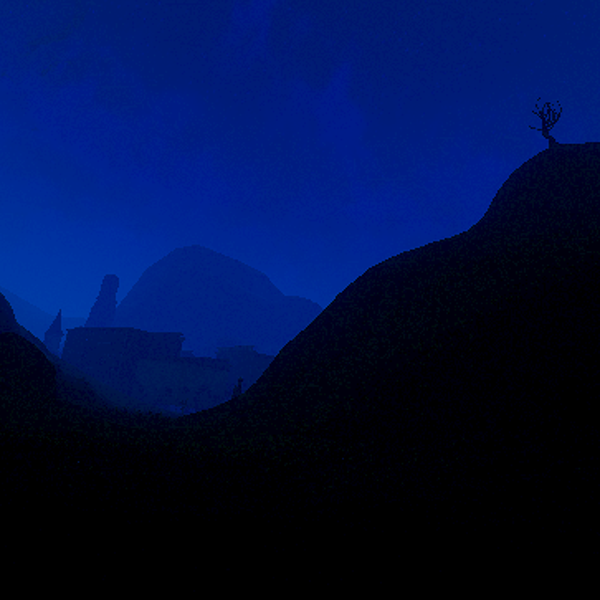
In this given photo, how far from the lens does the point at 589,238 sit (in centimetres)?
2091

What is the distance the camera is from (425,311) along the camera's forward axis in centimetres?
2249

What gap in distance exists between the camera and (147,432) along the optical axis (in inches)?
839

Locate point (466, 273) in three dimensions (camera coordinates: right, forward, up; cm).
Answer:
(725, 2340, 119)

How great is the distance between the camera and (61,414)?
22849mm

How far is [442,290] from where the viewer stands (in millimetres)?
23465

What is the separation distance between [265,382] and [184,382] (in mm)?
52586

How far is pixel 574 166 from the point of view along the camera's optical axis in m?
33.9

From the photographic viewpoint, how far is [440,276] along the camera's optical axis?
25.2m

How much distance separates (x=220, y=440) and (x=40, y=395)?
11.5 m

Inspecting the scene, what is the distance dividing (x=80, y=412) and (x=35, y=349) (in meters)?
4.12

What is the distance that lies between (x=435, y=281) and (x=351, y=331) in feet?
15.9

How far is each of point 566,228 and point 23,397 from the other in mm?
25453

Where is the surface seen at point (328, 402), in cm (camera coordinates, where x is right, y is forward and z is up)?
(101, 2027, -369)

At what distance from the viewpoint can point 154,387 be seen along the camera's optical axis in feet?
264

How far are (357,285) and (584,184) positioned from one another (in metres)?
15.2

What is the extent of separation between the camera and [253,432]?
63.5 ft

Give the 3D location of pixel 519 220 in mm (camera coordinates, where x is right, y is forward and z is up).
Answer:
(12812, 31020, 4651)
